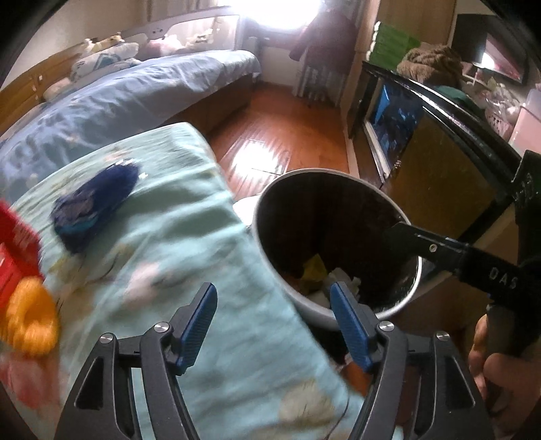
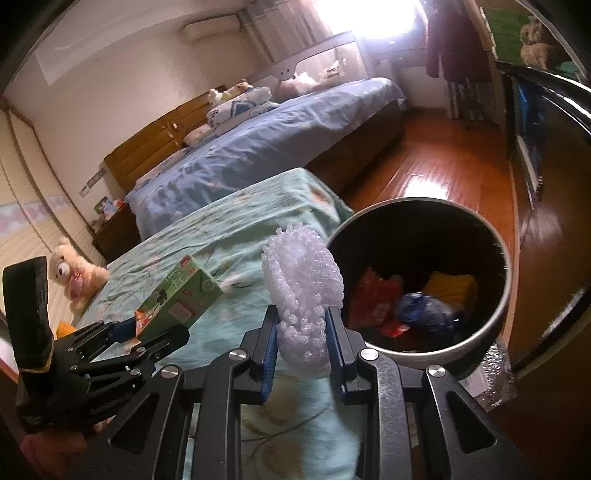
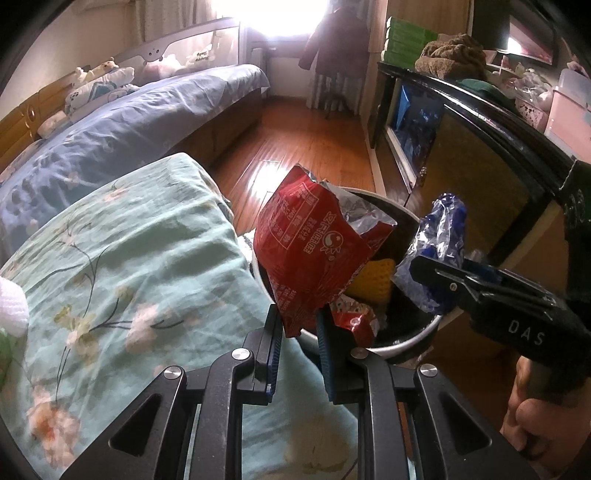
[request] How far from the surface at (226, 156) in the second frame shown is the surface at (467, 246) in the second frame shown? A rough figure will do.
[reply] 70 cm
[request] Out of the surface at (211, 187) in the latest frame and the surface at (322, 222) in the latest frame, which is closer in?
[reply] the surface at (322, 222) in the latest frame
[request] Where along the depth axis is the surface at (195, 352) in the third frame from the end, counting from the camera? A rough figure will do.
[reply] 7 cm
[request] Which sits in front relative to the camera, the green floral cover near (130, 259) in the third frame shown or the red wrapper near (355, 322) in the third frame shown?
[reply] the green floral cover
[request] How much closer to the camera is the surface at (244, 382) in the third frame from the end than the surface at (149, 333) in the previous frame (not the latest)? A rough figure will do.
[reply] 4 cm
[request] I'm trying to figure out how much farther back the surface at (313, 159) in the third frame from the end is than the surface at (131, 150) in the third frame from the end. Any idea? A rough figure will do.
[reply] 94 cm
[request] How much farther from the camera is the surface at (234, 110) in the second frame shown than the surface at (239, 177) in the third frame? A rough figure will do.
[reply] 42 cm
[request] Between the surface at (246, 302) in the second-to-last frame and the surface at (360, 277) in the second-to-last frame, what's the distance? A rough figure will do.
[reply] 15 cm
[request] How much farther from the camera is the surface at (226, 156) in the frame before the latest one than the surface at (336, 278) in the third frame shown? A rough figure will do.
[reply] 57 cm
